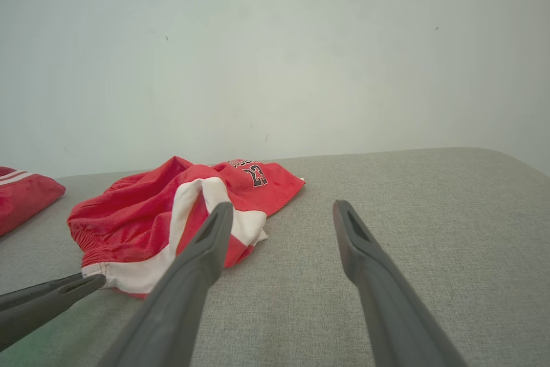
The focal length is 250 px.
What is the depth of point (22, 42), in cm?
58.0
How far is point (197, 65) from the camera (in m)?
0.576
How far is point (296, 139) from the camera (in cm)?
63.9
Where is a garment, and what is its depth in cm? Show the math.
Position in the image: (133, 227)
Endpoints: (83, 251), (299, 179)
Size in the image = √((299 − 83)² + (251 − 179)²) = 228 px
Actual size ≈ 25.7 cm
Depth = focal length × actual size ÷ size in the image = 250 × 25.7 ÷ 228 = 28.2 cm
